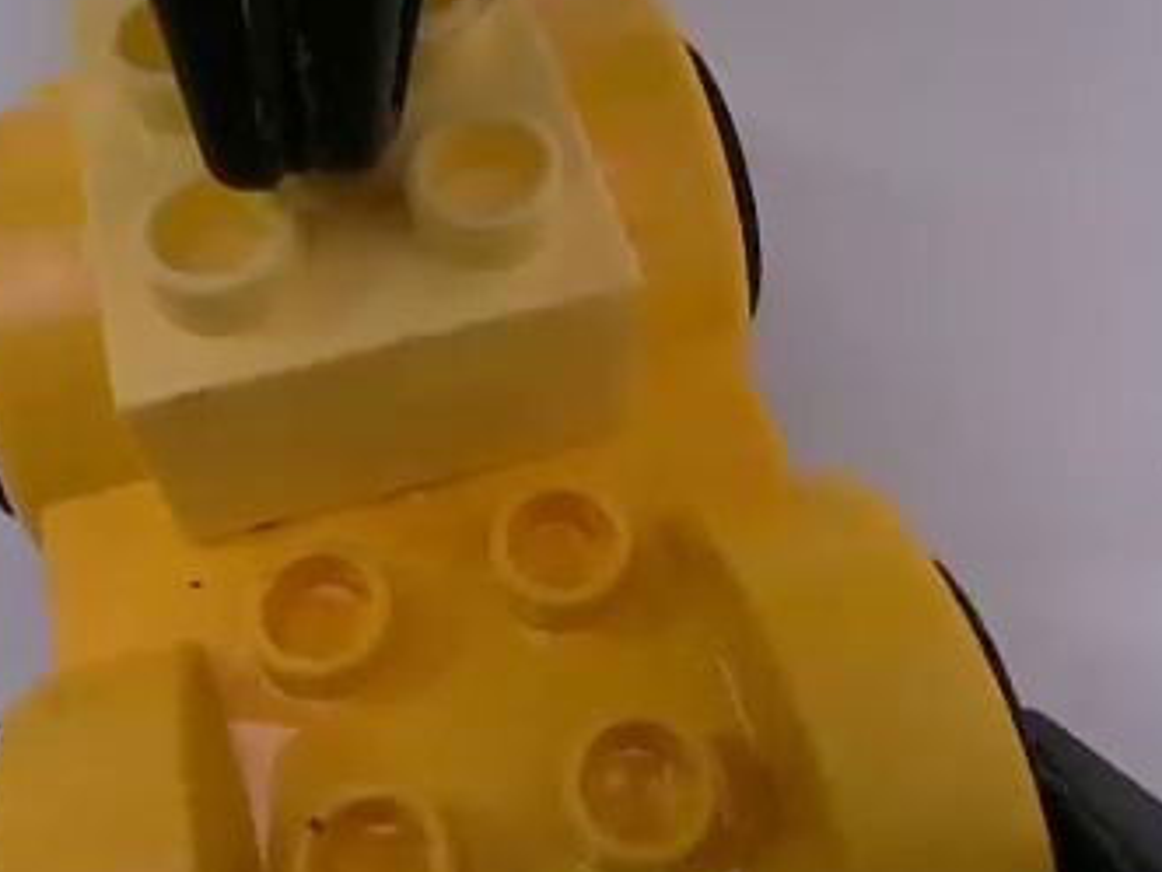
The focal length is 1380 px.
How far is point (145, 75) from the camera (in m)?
0.093
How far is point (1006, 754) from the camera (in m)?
0.076
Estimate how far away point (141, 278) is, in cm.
8.9
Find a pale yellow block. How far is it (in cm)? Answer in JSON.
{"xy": [383, 390], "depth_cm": 8.9}
